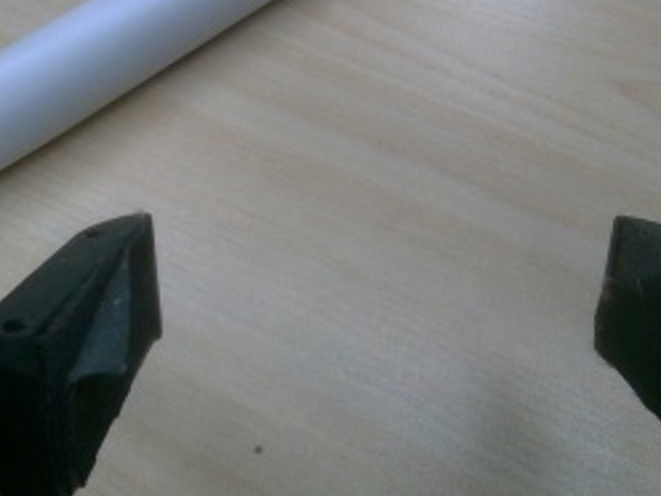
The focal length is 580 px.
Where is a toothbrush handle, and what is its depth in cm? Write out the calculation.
Position in the image: (107, 33)
Opposite edges: (78, 7), (127, 90)
Apparent size = sqrt((127 - 78)^2 + (90 - 7)^2) = 96 px
Physical size: about 2.5 cm
Depth = focal length * physical size / apparent size = 580 * 2.5 / 96 = 15.1 cm
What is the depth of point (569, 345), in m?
0.133
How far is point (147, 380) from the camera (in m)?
0.131
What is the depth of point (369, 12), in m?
0.186
